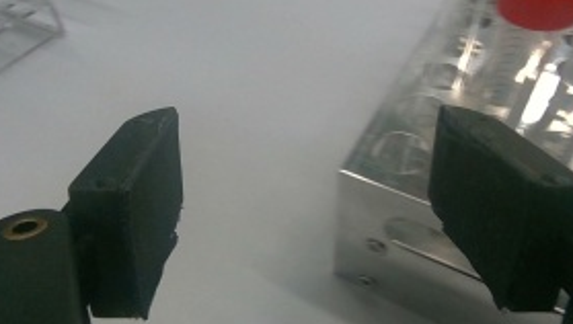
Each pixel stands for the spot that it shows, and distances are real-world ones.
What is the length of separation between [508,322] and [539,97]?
0.265 ft

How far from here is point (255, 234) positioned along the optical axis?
0.717ft

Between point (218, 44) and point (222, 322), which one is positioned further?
point (218, 44)

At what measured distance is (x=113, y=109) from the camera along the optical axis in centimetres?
28.3

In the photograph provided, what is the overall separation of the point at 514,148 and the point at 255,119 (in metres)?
0.200

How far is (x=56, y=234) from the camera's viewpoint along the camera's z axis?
0.066 m

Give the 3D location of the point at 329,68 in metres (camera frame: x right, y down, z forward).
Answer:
(0.029, -0.063, 0.300)

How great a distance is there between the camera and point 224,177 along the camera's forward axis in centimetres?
24.3

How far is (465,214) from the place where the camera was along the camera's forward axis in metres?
0.091

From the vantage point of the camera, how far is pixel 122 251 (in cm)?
7.1

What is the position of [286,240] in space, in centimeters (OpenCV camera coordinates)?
(0.0, 3.8, 21.5)

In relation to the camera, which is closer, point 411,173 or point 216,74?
point 411,173

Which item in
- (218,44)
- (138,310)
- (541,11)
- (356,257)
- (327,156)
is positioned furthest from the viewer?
(218,44)

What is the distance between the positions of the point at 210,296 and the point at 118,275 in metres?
0.132

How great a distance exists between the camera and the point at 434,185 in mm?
101

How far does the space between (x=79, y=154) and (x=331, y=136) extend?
0.148 m

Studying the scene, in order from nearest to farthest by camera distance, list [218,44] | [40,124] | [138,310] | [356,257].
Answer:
[138,310]
[356,257]
[40,124]
[218,44]

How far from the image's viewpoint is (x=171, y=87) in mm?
295

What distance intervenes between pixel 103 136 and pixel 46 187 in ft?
0.145

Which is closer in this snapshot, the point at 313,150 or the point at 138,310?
the point at 138,310

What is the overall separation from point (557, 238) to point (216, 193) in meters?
0.180

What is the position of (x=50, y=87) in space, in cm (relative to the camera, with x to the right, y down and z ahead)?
(-16.3, -5.2, 30.1)

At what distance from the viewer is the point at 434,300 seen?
17.5 centimetres
